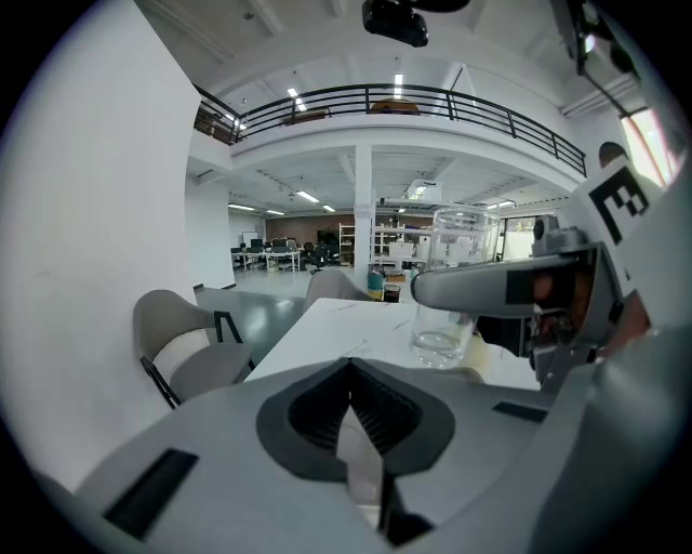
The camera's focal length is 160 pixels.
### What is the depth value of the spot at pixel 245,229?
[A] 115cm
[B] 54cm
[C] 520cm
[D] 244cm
[C]

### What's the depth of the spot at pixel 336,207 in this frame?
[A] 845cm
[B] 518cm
[B]

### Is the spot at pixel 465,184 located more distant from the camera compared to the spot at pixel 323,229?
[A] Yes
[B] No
[B]

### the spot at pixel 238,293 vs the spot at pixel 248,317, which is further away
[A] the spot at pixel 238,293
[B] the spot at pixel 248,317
[A]

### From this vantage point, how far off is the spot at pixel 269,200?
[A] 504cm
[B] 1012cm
[A]

